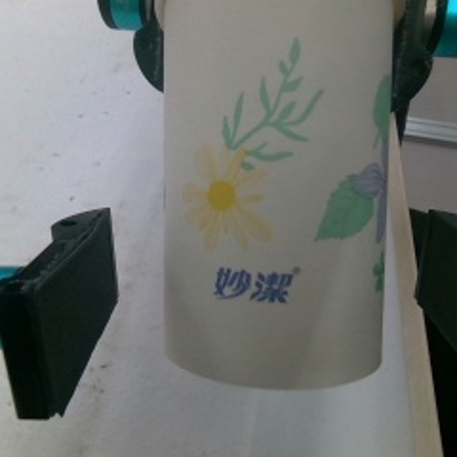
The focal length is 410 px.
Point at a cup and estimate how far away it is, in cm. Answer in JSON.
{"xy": [275, 191], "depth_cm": 7.8}
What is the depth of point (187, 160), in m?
0.084
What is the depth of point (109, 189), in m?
0.266
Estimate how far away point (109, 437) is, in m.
0.178
